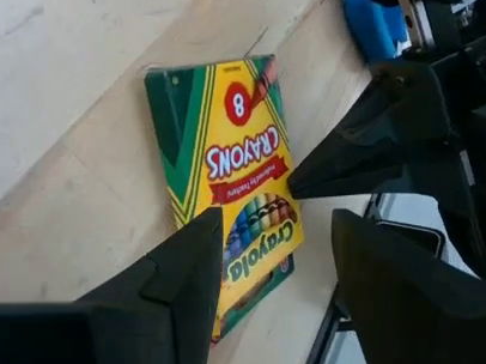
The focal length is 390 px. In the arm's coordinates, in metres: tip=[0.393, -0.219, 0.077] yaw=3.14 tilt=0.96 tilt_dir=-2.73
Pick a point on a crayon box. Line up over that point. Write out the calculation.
Crayon box: at (217, 99)
Spot straight below the gripper: (151, 207)
Error right in the image ≈ 0.024 m
Error up in the image ≈ 0.041 m
Image right, in the arm's axes = (cos(yaw), sin(yaw)) = (cos(3.14), sin(3.14)) = (-1.000, 0.002)
Image up, in the arm's axes = (-sin(yaw), cos(yaw)) = (-0.002, -1.000)
Move = error right × image right + error up × image up = 0.024 × (-1.000, 0.002) + 0.041 × (-0.002, -1.000) = (-0.024, -0.041) m
Goal = tip + move = (0.393, -0.219) + (-0.024, -0.041) = (0.369, -0.260) m
Length of the move = √((-0.024)² + (-0.041)²) = 0.048 m
Already lined up (within 0.02 m)? 0.048 ≥ 0.02, so no
